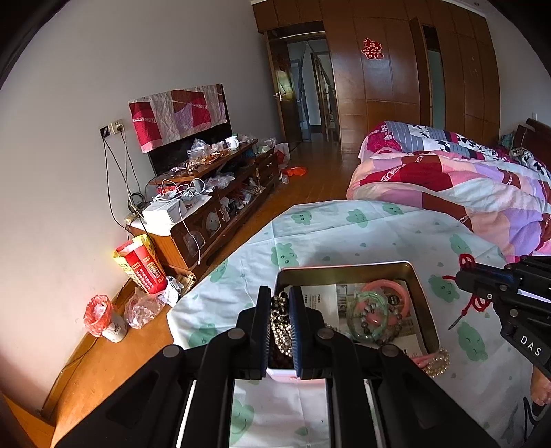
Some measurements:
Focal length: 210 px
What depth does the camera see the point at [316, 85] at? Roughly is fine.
373 cm.
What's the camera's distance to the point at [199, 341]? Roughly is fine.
25 cm.
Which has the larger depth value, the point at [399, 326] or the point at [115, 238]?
The point at [115, 238].
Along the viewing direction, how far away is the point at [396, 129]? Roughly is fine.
120 cm.
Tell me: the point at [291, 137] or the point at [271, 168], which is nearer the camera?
The point at [271, 168].
